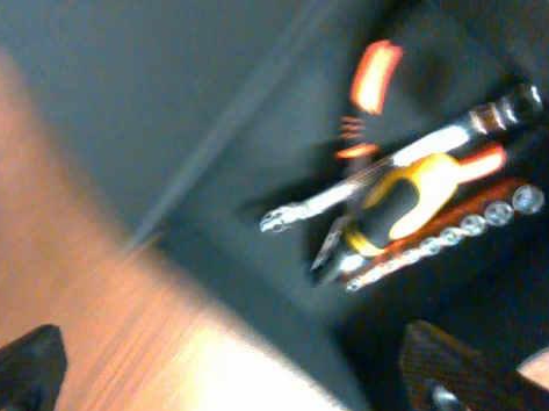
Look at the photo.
L/R of the yellow-black screwdriver handle w.r.t. gripper: right
the yellow-black screwdriver handle offset from the fingertips along pointing direction (centimeters): 11
